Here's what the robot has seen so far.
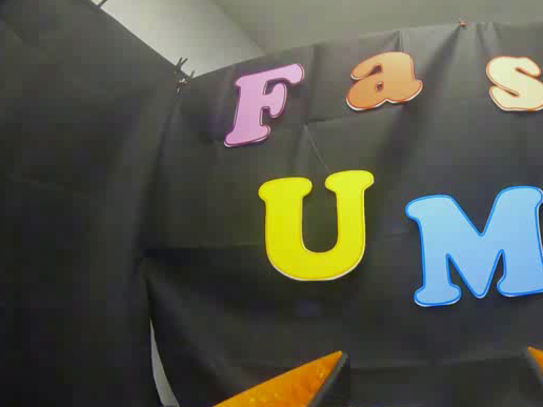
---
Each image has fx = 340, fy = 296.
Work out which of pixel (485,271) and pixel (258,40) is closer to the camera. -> Pixel (485,271)
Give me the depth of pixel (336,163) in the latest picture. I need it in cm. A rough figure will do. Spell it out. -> Ninety-six centimetres
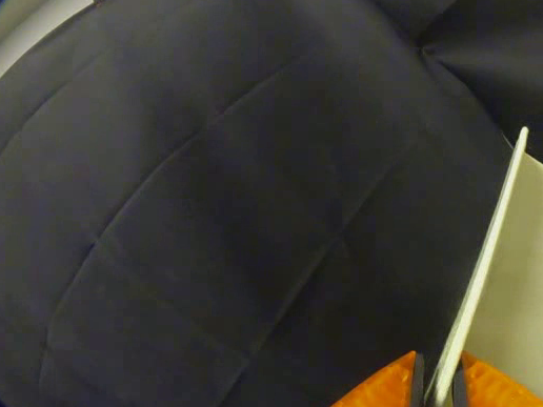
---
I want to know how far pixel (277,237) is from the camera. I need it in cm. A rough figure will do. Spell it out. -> Sixty-two centimetres
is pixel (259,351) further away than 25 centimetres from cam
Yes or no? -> Yes
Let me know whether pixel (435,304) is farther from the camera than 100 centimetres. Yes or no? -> No
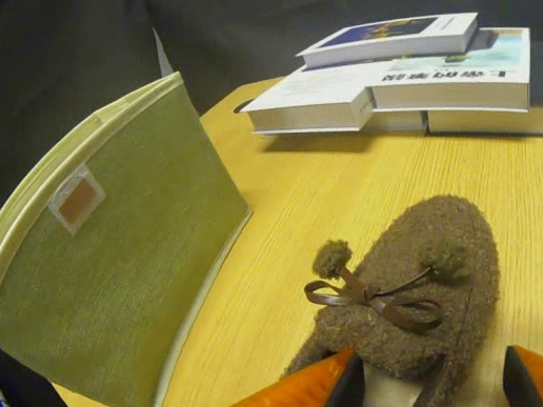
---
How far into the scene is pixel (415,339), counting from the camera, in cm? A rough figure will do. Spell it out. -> Twelve centimetres
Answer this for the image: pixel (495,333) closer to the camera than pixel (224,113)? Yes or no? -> Yes
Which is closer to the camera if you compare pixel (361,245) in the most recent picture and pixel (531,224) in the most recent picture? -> Pixel (531,224) in the most recent picture
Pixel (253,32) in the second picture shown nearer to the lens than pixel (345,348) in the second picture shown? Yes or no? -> No
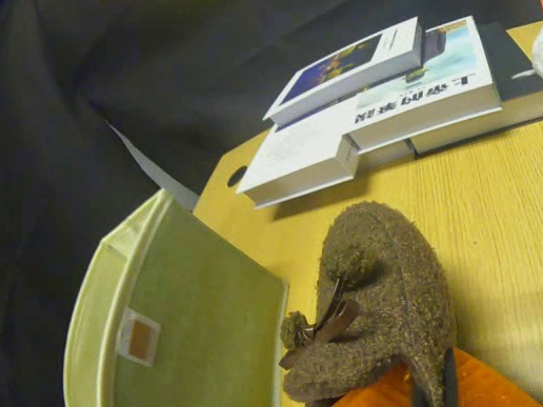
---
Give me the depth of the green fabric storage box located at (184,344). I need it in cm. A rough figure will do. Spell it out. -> Twenty-five centimetres
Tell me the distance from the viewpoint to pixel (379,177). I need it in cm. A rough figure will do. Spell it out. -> Thirty-seven centimetres
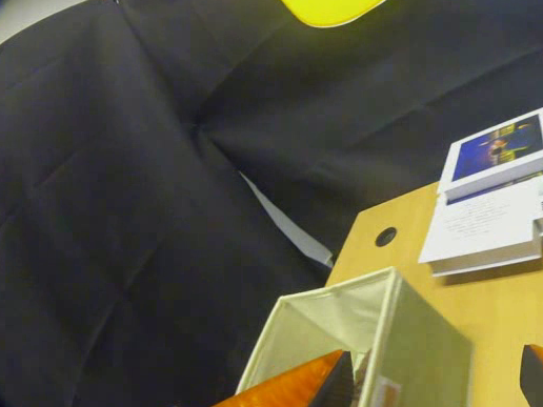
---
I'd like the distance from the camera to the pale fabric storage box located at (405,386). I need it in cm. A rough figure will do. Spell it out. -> Twenty-two centimetres
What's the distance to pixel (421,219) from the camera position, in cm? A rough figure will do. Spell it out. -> Sixty-two centimetres
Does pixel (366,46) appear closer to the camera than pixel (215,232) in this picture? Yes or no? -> Yes
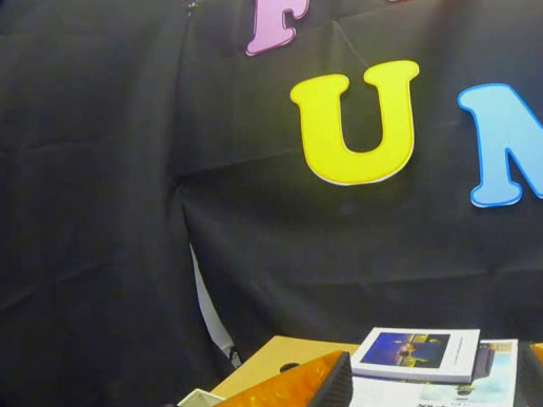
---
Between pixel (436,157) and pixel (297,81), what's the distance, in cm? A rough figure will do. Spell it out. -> Forty-four centimetres
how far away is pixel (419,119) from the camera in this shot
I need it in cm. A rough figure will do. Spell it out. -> Seventy centimetres
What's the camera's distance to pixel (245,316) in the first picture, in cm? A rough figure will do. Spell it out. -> Ninety-four centimetres
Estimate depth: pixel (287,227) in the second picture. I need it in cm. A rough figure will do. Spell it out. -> Sixty-three centimetres
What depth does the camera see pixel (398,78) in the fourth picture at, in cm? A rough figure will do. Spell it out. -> Thirty-six centimetres
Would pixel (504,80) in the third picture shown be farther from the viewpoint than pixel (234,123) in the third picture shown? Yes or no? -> No
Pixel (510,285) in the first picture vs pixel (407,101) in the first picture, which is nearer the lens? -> Pixel (510,285) in the first picture
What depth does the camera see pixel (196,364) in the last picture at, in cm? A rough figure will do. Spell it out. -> One hundred four centimetres
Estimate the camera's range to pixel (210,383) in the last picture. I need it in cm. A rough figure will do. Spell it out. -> One hundred five centimetres
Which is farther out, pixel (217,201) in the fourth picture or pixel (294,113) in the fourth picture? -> Pixel (217,201) in the fourth picture
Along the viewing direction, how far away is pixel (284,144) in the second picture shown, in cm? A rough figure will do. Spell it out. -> Sixty-six centimetres
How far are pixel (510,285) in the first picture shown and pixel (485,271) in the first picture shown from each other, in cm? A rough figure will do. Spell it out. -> Seven centimetres
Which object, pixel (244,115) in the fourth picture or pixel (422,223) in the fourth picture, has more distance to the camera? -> Pixel (244,115) in the fourth picture
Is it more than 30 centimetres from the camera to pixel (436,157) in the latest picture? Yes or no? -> Yes
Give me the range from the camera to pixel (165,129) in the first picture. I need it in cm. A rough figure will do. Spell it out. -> One hundred thirty-one centimetres
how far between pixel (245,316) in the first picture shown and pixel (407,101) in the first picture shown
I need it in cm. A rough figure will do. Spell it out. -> Eighty-four centimetres
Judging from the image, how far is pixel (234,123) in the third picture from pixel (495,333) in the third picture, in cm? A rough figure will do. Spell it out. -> Fifty-seven centimetres
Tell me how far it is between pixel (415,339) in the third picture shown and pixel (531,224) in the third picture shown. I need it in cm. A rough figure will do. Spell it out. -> Fifteen centimetres
